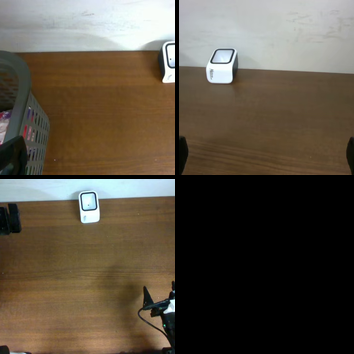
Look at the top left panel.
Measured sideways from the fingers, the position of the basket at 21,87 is 5.0 inches to the left.
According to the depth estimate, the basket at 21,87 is 9.5 inches from the camera.
